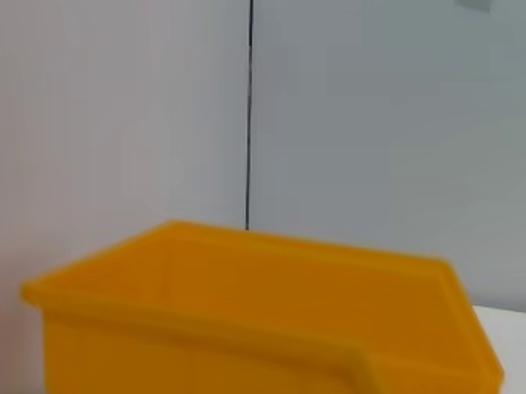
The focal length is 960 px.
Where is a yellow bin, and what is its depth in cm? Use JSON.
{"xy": [192, 333], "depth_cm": 44.5}
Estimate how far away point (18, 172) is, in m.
0.58
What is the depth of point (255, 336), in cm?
43.2
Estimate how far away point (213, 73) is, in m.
0.80
